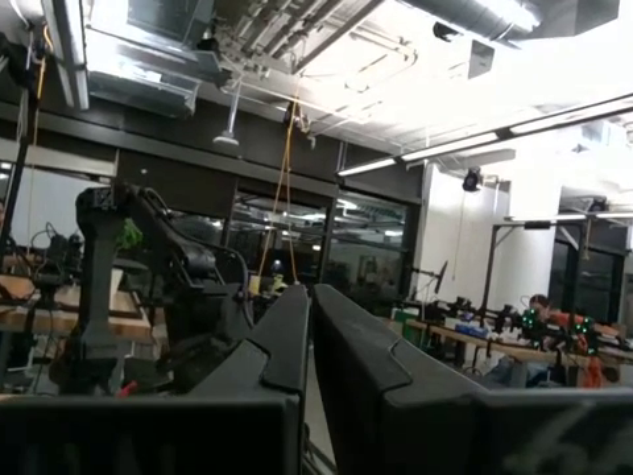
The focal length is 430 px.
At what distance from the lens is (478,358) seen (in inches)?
141.78

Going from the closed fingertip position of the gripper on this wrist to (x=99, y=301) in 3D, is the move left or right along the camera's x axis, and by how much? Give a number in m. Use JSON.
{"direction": "left", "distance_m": 0.361}

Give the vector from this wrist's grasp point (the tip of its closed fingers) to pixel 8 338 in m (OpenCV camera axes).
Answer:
(-1.201, 0.378, 1.444)

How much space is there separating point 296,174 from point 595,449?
204.65 inches

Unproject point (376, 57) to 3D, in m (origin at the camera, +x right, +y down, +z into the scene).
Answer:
(0.480, -1.461, 3.496)

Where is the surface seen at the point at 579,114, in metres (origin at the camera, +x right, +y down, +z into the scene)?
(1.674, -0.789, 2.863)

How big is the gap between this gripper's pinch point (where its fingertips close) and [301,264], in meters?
5.102

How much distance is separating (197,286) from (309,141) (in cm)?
483.5

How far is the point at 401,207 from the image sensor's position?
5748mm

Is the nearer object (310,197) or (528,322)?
(528,322)

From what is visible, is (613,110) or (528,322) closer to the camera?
(613,110)

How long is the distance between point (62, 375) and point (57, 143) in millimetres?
4391

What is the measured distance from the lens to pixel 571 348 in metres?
3.264

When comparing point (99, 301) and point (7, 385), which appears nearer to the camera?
point (99, 301)

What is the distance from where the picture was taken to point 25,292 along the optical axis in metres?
1.685

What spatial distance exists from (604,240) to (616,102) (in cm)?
329.1

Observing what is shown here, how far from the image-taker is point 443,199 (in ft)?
17.842

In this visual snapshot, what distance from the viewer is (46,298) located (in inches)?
62.03

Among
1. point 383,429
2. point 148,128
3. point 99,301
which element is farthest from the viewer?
point 148,128

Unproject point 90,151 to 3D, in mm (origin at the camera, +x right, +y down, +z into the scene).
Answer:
(-2408, -920, 4320)

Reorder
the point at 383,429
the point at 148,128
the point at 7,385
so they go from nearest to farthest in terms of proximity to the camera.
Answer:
the point at 383,429 → the point at 7,385 → the point at 148,128

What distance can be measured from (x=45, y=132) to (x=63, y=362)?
4.436m

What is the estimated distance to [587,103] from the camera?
9.183 ft

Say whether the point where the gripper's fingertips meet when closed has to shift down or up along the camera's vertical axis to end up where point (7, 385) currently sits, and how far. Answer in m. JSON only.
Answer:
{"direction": "down", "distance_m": 0.572}

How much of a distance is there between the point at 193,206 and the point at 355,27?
2592 mm

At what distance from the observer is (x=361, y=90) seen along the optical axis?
4036 millimetres

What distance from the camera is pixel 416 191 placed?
568.8 cm
